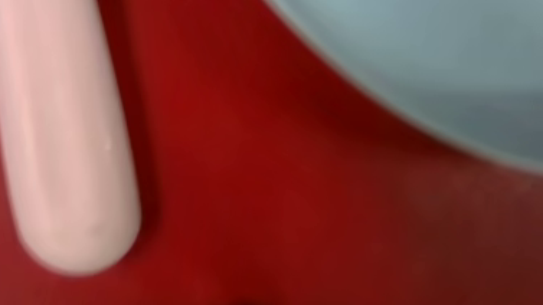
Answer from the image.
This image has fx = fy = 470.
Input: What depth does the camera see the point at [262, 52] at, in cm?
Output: Around 9.3 centimeters.
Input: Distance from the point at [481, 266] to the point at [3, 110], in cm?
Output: That's roughly 10.2 centimeters.
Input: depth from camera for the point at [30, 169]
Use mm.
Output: Estimated at 81 millimeters.
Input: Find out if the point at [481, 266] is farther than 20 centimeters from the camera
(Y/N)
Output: N
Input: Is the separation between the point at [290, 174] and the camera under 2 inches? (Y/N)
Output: N
